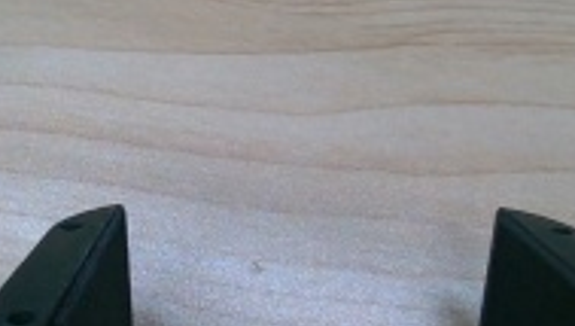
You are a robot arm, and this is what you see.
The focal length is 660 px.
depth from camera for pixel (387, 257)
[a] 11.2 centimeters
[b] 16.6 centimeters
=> a
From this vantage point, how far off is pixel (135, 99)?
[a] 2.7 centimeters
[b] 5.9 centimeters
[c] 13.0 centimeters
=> c
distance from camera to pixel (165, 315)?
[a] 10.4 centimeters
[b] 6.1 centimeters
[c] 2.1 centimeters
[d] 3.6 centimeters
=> a
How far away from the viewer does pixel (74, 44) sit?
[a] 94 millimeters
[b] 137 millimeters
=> b
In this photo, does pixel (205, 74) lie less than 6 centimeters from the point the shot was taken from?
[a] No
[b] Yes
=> a
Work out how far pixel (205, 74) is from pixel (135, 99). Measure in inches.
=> 0.6 inches
